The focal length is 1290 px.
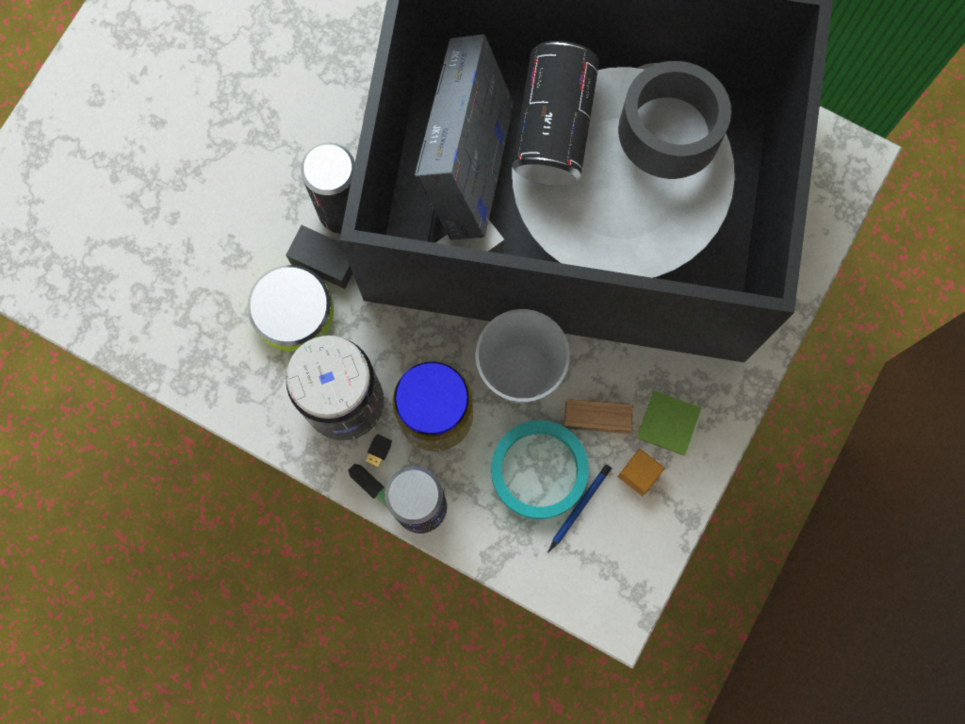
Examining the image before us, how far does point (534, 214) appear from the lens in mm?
1248

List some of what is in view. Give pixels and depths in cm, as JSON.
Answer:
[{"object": "block", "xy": [320, 256], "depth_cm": 131.5}]

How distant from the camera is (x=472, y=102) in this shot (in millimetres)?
1252

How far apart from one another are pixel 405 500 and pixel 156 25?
0.62 metres

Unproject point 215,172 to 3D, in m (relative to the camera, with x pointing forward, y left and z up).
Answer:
(1.369, 0.285, 0.201)

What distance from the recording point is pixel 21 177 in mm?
1369

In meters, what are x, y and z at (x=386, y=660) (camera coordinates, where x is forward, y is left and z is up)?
(1.959, 0.146, -0.454)

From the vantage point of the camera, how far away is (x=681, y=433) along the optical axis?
4.286ft

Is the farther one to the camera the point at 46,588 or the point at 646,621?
the point at 46,588

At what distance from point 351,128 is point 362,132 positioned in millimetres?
241

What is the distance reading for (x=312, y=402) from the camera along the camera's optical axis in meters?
1.18

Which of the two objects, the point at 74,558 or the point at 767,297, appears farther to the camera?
the point at 74,558

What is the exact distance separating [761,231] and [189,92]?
2.049ft

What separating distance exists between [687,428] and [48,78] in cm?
77.9

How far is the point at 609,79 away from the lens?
49.76 inches

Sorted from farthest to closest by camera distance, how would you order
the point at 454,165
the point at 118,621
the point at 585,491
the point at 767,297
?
the point at 118,621, the point at 585,491, the point at 454,165, the point at 767,297

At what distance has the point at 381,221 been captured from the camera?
129.4 centimetres

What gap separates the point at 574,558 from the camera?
4.226 feet
